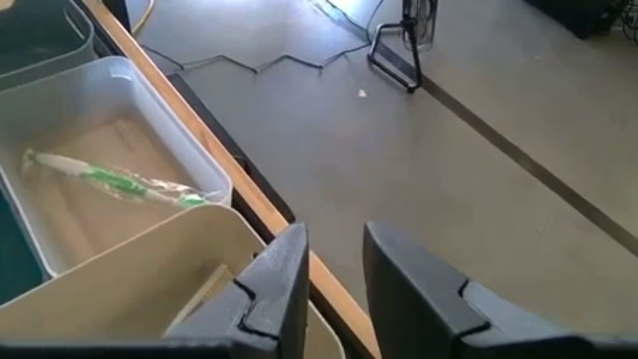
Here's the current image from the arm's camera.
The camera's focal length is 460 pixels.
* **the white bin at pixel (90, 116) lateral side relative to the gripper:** left
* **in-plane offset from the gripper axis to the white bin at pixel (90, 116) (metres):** left 0.202, down 0.053
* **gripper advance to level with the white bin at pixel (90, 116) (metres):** 0.306
